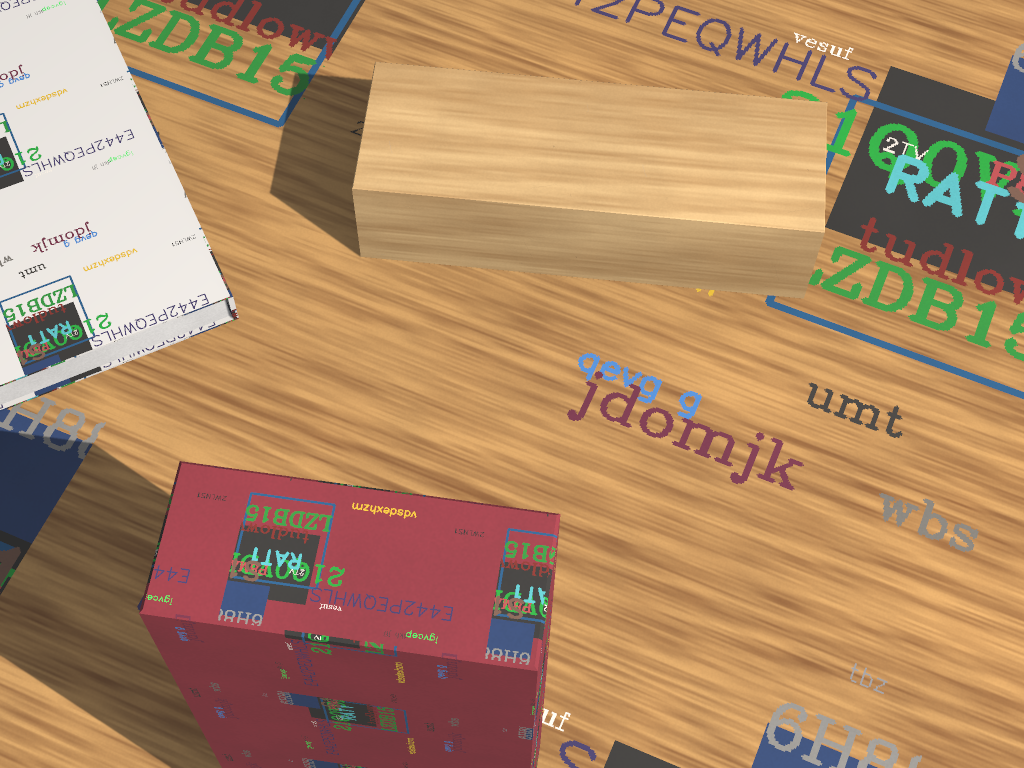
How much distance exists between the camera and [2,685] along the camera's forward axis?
0.548 m

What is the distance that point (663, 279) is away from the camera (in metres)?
0.620

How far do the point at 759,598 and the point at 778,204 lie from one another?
0.453ft

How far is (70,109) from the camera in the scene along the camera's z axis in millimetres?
639

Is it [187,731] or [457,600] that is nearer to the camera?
[457,600]

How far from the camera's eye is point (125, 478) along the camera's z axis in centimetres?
58.4

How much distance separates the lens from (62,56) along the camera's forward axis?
65.1cm

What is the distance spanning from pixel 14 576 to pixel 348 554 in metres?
0.239

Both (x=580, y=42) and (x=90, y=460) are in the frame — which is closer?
(x=90, y=460)

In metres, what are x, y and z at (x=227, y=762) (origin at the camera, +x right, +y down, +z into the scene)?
(-0.080, 0.106, 0.468)

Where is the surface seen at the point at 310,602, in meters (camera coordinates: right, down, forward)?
(-0.044, 0.048, 0.364)

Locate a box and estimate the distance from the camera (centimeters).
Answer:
(353, 622), 36.2 centimeters

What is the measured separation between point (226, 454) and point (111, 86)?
16.0cm

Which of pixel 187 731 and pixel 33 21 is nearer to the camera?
pixel 187 731

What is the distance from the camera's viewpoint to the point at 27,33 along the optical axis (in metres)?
0.656

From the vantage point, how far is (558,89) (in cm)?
61.0

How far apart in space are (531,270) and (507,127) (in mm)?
56

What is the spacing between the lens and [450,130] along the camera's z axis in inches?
23.64
